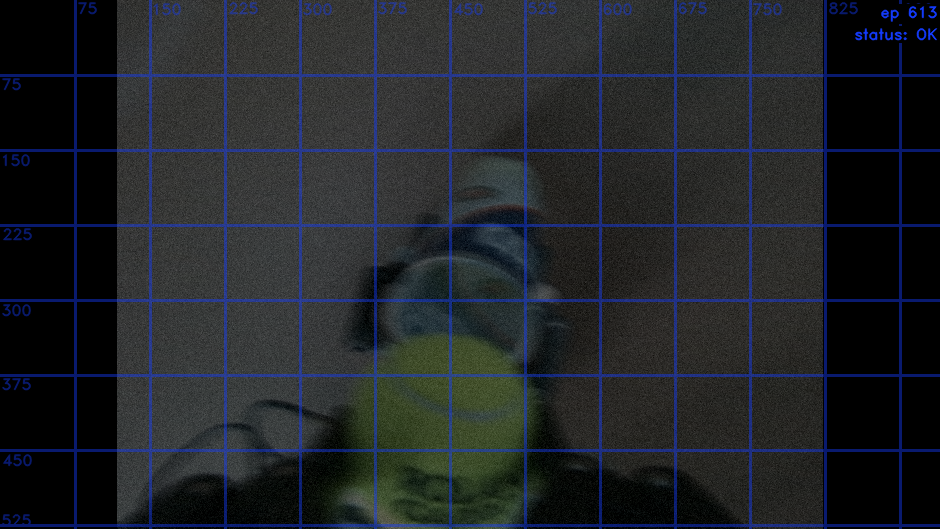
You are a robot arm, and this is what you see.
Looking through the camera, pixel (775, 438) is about 51 cm away.
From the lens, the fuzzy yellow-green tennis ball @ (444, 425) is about 13 cm away.
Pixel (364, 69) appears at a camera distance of 36 cm.
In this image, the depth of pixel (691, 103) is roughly 34 cm.
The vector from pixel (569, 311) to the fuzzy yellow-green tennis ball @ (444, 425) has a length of 35 cm.
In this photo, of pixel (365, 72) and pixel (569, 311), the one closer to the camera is pixel (365, 72).
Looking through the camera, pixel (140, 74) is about 39 cm away.
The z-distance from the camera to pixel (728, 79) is 33 cm.
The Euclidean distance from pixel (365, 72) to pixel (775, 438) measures 61 cm.
